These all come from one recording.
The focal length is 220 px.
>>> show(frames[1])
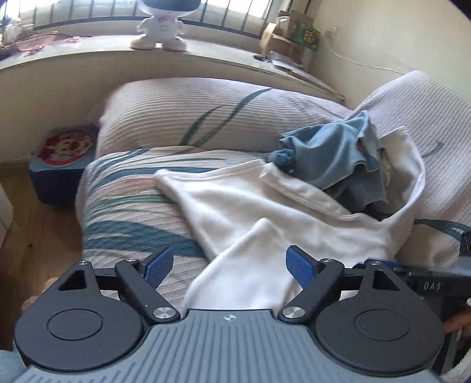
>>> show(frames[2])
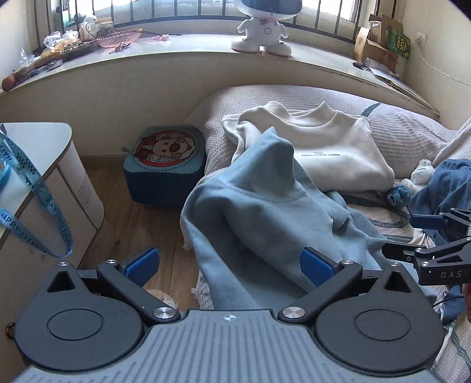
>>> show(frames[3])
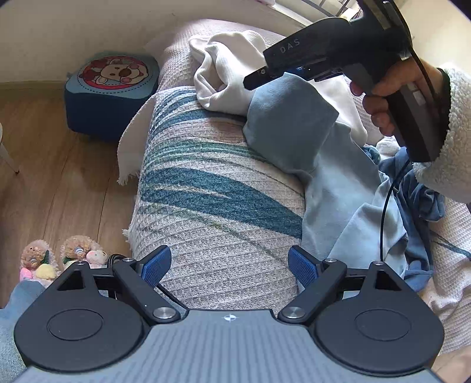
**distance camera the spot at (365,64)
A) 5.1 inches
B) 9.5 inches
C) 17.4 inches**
A)

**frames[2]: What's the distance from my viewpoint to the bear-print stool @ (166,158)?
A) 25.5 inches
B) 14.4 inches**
A)

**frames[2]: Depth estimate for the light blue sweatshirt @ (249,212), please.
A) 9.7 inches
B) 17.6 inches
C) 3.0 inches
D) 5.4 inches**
A)

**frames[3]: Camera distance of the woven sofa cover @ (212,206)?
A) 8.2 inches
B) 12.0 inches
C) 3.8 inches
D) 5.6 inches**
A)

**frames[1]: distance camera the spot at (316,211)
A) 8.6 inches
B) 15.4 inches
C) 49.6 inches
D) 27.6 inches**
B)

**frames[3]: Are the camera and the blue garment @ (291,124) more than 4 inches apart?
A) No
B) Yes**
B)

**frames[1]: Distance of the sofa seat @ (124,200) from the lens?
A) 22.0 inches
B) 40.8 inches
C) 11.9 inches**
C)

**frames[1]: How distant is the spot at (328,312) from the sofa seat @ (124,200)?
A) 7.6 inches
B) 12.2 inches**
B)

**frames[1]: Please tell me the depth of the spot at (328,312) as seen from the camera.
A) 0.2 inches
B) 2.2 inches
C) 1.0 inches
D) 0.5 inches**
B)

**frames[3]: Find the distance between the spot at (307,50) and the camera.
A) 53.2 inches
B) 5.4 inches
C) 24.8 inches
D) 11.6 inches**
B)

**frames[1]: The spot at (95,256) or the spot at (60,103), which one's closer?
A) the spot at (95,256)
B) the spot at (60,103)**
A)

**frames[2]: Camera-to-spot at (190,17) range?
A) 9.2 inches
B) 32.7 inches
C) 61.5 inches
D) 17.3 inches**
B)

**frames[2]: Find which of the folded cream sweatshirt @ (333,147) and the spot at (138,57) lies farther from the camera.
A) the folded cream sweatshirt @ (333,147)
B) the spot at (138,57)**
B)

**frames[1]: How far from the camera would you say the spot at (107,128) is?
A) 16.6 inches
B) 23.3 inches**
A)

